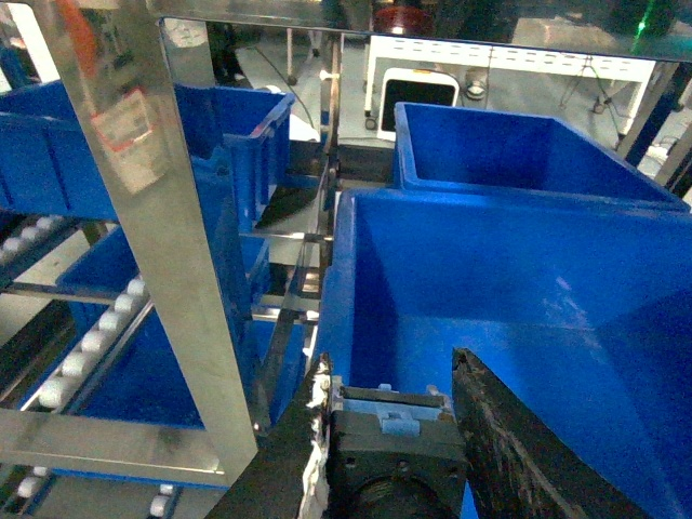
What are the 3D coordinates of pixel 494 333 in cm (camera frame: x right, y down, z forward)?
(16.8, 7.8, 53.1)

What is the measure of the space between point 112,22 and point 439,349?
448 mm

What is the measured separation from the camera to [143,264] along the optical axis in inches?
7.71

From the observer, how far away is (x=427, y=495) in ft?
0.261

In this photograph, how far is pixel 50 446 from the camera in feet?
1.319

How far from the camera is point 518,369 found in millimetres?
495

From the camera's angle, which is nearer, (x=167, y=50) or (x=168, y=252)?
(x=167, y=50)

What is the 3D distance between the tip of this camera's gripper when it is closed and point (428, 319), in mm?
450

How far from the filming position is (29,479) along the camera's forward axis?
30.87 inches

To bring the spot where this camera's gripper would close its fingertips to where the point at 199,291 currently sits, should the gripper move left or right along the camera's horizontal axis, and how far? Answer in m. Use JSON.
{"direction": "left", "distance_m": 0.083}

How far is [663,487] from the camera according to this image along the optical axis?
40.5 cm

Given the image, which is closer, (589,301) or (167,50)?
(167,50)

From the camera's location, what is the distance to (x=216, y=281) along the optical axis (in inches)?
7.92

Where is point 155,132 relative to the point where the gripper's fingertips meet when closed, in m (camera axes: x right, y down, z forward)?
(-0.079, -0.071, 0.051)

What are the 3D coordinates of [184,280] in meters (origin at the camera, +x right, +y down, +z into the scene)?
(-0.079, 0.005, 0.201)

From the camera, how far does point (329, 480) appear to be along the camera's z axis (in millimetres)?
84

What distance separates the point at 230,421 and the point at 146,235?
0.163 m

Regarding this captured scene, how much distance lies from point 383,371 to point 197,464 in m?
0.205

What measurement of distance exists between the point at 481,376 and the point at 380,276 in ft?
1.370

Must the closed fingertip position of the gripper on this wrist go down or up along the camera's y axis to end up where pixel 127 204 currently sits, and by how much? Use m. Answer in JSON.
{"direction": "up", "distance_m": 0.048}

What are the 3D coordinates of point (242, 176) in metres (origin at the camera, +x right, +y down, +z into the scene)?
(-0.180, -0.149, 0.693)

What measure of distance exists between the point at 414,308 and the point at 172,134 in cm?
41.8

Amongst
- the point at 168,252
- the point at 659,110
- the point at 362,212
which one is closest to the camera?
the point at 168,252

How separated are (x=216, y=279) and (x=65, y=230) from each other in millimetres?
741

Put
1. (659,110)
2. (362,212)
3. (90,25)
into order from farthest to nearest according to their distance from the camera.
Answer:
(659,110) > (362,212) > (90,25)

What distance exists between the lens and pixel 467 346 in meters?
0.514
